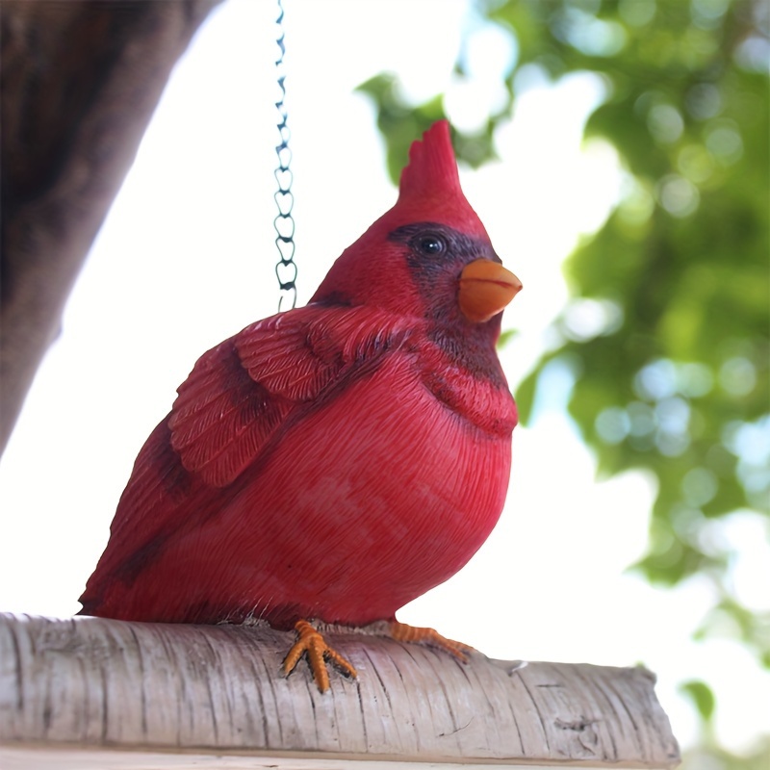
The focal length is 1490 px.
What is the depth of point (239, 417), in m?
0.41
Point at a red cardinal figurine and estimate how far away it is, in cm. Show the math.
Location: (334, 441)
Edge pixels: (192, 622), (488, 237)
Apparent span = √((488 − 192)² + (622 − 237)²) = 486 px
Physical span ≈ 13.5 cm
Distance = focal length × physical span / apparent span = 1490 × 13.5 / 486 = 41.4 cm
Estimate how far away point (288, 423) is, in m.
0.41
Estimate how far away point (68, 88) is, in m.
0.37
